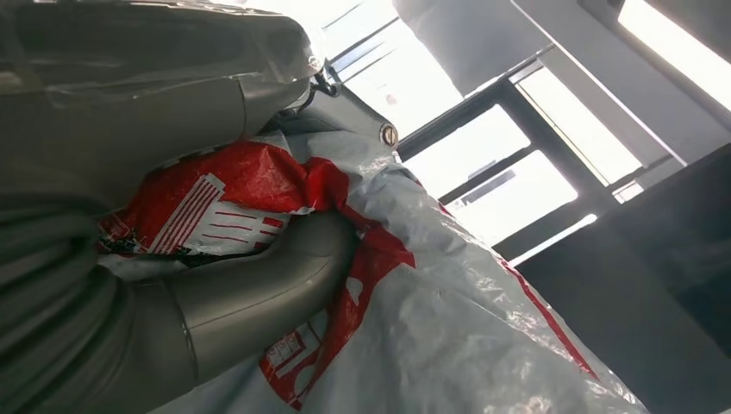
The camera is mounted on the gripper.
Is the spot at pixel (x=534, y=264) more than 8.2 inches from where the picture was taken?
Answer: Yes.
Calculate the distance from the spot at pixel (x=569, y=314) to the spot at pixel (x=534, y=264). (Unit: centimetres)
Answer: 4.5 centimetres.
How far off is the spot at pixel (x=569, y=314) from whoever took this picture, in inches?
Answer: 11.1 inches.
